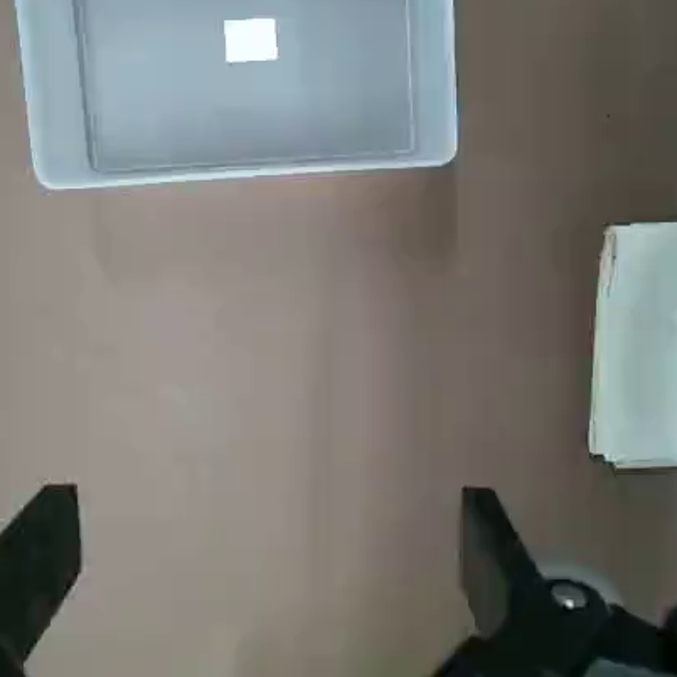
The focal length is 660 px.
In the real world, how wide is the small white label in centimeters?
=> 4.5 cm
